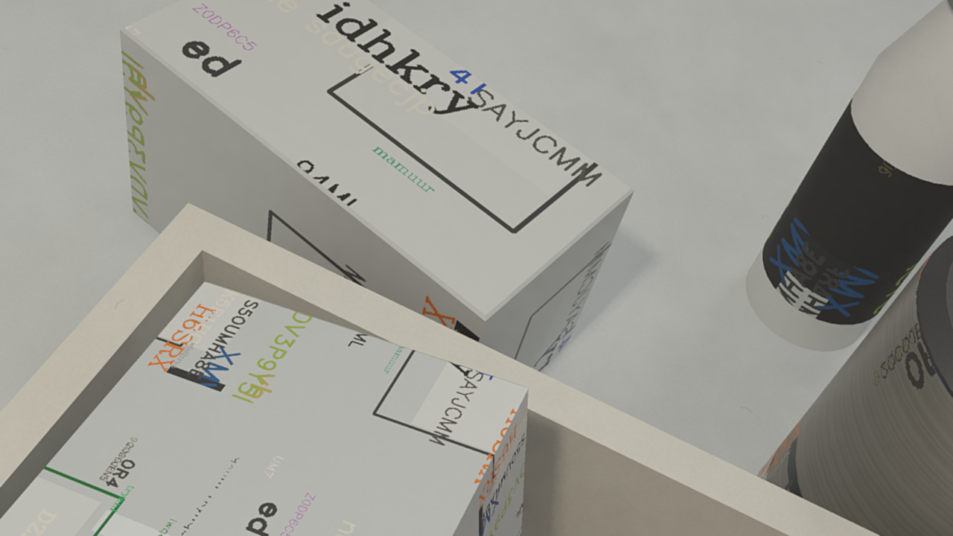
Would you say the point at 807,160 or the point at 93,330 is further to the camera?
the point at 807,160

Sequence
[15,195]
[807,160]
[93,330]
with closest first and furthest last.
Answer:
[93,330], [15,195], [807,160]

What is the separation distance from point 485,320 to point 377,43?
94 millimetres

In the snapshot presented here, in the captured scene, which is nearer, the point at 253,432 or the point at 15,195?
the point at 253,432

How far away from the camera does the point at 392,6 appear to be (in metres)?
0.434

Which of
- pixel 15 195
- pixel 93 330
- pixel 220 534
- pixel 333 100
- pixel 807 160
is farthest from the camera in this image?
pixel 807 160

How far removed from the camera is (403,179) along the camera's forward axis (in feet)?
0.910

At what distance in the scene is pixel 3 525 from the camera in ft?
0.588

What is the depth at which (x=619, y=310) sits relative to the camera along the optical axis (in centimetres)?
36.0

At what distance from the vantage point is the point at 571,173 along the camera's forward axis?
29.0 cm

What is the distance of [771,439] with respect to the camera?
0.340m

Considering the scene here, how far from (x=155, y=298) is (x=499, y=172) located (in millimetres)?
92

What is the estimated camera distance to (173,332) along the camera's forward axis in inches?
8.24

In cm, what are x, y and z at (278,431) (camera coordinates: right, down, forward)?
(-3.4, 2.8, 19.3)

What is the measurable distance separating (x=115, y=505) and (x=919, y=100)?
221 millimetres

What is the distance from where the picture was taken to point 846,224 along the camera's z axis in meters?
0.325

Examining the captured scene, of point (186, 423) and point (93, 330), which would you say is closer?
point (186, 423)

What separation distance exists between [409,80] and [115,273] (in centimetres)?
10.8

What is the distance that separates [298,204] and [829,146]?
15.5cm

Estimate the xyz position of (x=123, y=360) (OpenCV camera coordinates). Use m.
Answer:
(-0.074, 0.019, 0.236)

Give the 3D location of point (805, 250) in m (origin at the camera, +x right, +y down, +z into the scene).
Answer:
(0.100, -0.005, 0.341)

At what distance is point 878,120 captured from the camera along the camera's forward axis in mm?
303

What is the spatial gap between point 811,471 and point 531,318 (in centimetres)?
7.8
